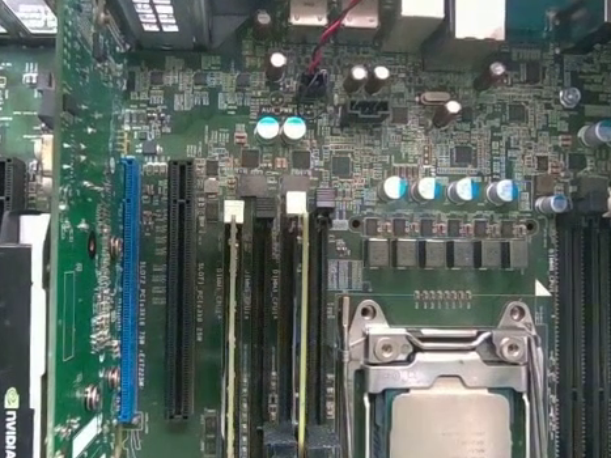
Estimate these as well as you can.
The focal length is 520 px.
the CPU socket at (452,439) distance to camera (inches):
7
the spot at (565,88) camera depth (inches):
8
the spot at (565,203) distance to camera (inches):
8
